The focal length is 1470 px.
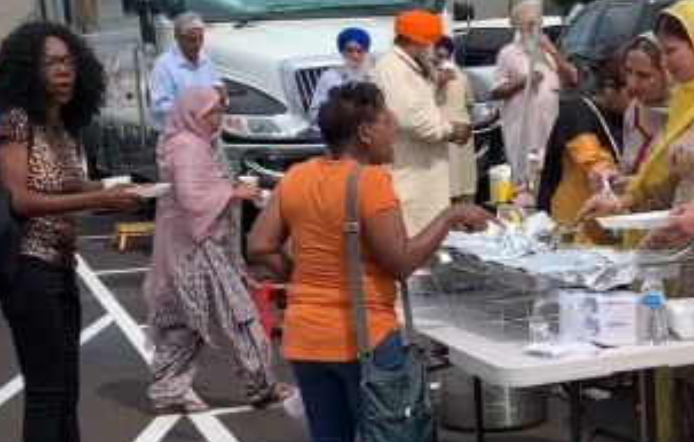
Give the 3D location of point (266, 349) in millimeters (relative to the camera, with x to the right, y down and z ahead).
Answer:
(-410, 661, 7645)

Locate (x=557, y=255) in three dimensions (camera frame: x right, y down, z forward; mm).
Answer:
(699, 112, 4870)

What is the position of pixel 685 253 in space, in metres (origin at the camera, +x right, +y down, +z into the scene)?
(1.15, 0.11, 4.93)

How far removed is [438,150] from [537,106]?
10.2ft

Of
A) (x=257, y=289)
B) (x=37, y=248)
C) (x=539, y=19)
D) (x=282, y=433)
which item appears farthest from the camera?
(x=539, y=19)

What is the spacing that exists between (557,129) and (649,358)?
306 centimetres

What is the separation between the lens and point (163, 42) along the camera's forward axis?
1288 centimetres

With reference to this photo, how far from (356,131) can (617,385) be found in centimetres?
276

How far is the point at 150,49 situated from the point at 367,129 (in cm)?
898

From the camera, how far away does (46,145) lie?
17.5ft

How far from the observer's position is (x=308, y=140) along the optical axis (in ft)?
39.9

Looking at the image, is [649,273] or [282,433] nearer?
[649,273]

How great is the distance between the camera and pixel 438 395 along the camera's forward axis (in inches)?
276

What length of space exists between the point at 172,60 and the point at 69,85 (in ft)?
18.3

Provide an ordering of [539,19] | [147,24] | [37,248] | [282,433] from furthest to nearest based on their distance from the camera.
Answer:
[147,24]
[539,19]
[282,433]
[37,248]

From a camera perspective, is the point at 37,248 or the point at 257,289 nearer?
the point at 37,248

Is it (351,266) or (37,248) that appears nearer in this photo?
(351,266)

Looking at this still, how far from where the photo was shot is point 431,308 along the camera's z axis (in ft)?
17.7

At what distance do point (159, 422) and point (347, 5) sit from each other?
6.52 m

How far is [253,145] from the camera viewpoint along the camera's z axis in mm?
12178

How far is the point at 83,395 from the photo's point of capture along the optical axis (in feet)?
27.2

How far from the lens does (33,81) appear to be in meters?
5.27

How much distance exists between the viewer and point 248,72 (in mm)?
12280
